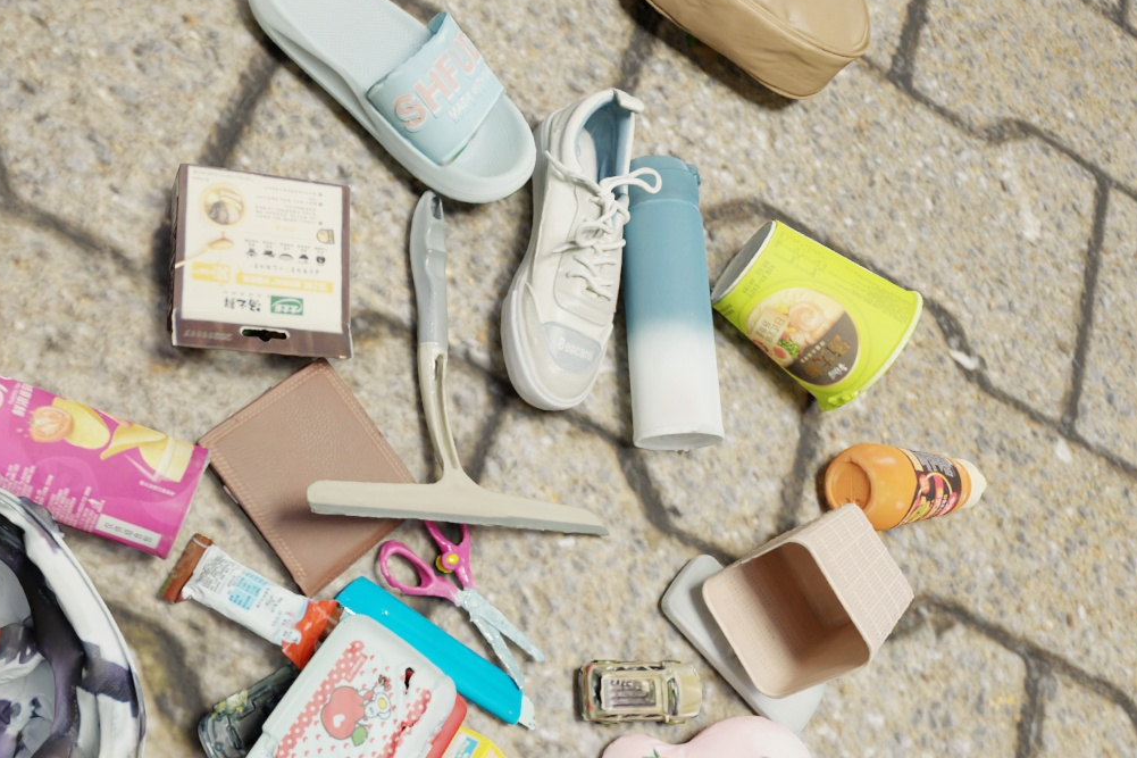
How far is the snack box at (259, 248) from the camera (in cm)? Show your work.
Opposite edges: (255, 173), (255, 352)
Actual size across the line of sight ~ 11.6 cm
Size in the image = 352 - 173 = 179 px
Focal length ~ 1040 px
Distance from the camera = focal length * actual size / size in the image = 1040 * 11.6 / 179 = 67.4 cm
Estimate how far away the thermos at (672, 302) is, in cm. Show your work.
Opposite edges: (659, 156), (679, 451)
Actual size across the line of sight ~ 21.9 cm
Size in the image = sqrt((679 - 659)**2 + (451 - 156)**2) = 296 px
Distance from the camera = focal length * actual size / size in the image = 1040 * 21.9 / 296 = 76.9 cm
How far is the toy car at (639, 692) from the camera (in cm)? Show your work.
Opposite edges: (578, 690), (702, 690)
Actual size across the line of sight ~ 8.3 cm
Size in the image = 702 - 578 = 124 px
Distance from the camera = focal length * actual size / size in the image = 1040 * 8.3 / 124 = 69.6 cm
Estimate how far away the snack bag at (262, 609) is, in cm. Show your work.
Opposite edges: (176, 563), (324, 638)
Actual size across the line of sight ~ 9.9 cm
Size in the image = sqrt((324 - 176)**2 + (638 - 563)**2) = 166 px
Distance from the camera = focal length * actual size / size in the image = 1040 * 9.9 / 166 = 62.0 cm
